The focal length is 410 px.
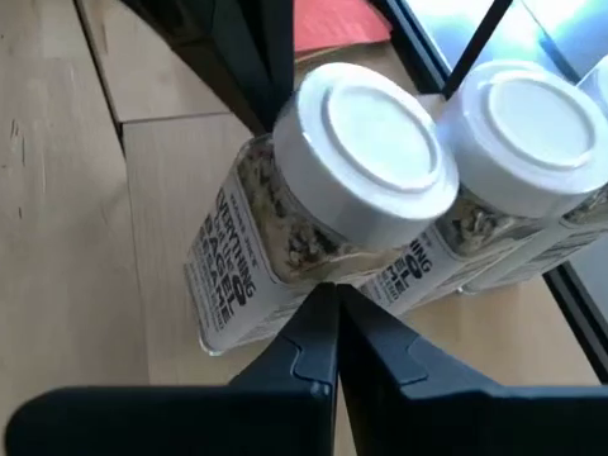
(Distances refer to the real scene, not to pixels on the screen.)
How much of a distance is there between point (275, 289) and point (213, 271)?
37 mm

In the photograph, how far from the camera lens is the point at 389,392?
62 mm

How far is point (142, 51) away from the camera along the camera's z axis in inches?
11.92

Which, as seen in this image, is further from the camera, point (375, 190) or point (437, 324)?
point (437, 324)

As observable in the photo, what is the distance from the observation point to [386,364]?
65mm

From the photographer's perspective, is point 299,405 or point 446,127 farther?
point 446,127

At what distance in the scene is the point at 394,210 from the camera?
8.3cm

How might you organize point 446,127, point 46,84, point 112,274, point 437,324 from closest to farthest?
point 446,127, point 437,324, point 112,274, point 46,84

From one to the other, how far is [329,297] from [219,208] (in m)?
0.050

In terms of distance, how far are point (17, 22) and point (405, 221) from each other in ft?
1.135

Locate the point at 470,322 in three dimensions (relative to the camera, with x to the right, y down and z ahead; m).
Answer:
(0.078, 0.045, 0.194)

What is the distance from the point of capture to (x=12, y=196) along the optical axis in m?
0.232

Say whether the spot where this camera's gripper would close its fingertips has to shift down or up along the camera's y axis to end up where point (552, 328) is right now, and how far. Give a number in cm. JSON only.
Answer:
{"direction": "down", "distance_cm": 3.0}

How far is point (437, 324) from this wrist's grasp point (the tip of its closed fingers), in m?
0.101

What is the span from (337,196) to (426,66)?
280mm

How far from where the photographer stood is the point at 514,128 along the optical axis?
0.340 ft

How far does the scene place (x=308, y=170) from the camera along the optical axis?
8.5cm

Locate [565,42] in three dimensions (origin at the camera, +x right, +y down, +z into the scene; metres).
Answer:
(1.179, -0.837, 1.859)

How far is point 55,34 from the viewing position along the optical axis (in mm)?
296

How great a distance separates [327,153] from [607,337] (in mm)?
236

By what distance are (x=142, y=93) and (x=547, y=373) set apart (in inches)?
11.51

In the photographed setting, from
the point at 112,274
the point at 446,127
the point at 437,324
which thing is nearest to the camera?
the point at 446,127

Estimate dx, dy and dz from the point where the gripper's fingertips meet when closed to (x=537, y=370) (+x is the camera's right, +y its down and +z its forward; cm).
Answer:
(9.9, 4.7, 8.0)

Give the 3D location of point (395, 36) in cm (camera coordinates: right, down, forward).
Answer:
(7.7, -16.1, 34.5)

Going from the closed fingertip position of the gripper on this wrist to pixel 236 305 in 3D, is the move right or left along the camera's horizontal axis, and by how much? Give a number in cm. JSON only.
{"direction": "left", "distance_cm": 3.0}

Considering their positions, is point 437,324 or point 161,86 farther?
point 161,86

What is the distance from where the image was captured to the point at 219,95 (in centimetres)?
11.4
